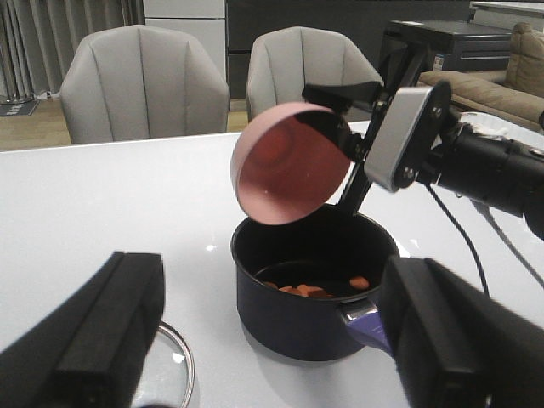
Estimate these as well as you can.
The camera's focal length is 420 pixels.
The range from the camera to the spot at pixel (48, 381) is 6.5cm.
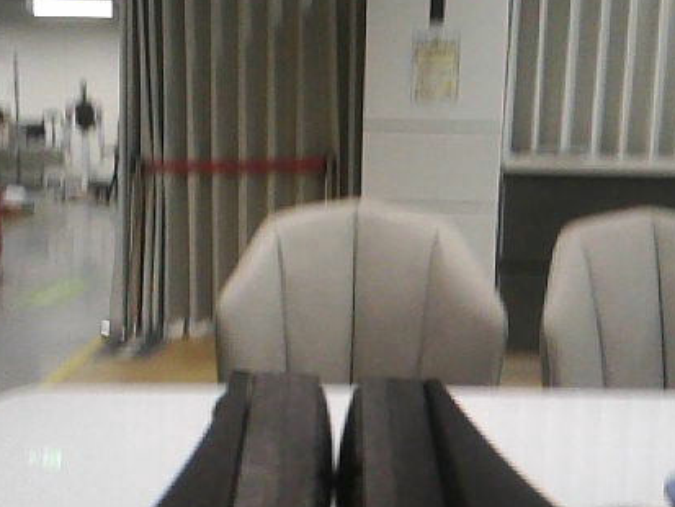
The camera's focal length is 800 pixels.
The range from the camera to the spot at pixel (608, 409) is 86.7cm.
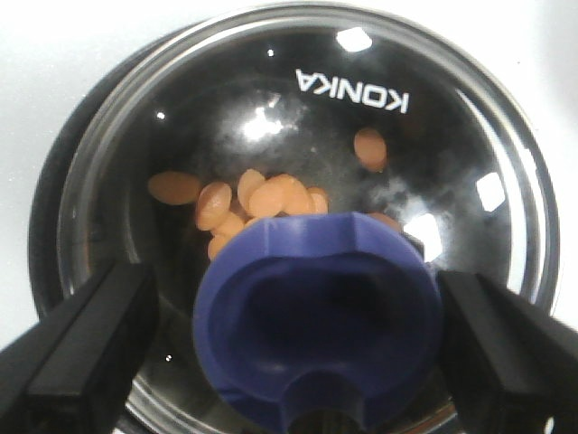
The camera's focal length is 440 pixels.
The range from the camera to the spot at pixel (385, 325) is 8.2cm.
